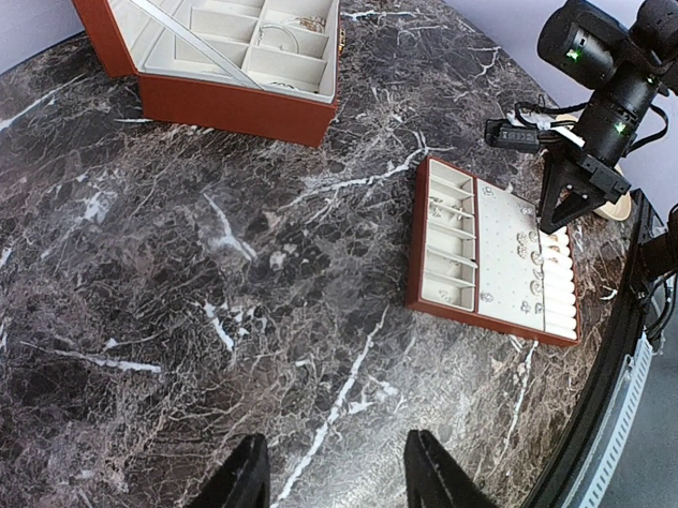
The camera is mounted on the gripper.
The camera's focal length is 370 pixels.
Which one is closer up, the surface at (x=446, y=289) or the surface at (x=304, y=486)? Answer: The surface at (x=304, y=486).
Guess how far the surface at (x=577, y=21) is from the lens. No need to be exact. Answer: Roughly 22 cm.
Work out how far the surface at (x=62, y=192) is from the surface at (x=223, y=281). No need to be exact. Answer: Roughly 16 cm.
camera to the surface at (x=642, y=150) distance pls
No need to be exact. Answer: Roughly 55 cm.
What's the camera depth reading for the surface at (x=62, y=192)? No need to be exact. Answer: Roughly 25 cm.
How far does the surface at (x=223, y=281) lie from the point of view of this shot? No need to be exact. Answer: Roughly 27 cm.
Find the distance between the surface at (x=77, y=118) and the camera. No need to be exact. Answer: Roughly 27 cm.
How far is the surface at (x=642, y=150) away from the surface at (x=304, y=486)? No need to be exact. Answer: Roughly 81 cm.
